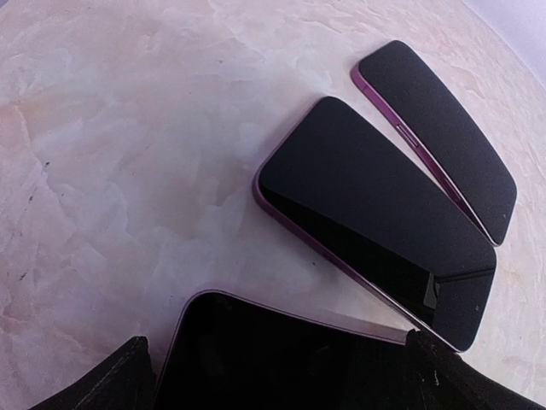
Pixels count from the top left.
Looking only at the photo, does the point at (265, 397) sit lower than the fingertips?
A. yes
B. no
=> A
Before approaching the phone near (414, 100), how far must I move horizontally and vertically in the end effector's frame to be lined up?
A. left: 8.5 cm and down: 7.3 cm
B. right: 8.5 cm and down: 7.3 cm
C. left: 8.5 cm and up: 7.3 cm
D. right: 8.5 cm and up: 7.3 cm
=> D
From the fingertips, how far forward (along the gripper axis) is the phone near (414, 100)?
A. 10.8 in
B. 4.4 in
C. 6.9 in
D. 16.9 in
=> B
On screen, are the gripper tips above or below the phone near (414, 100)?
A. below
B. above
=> A
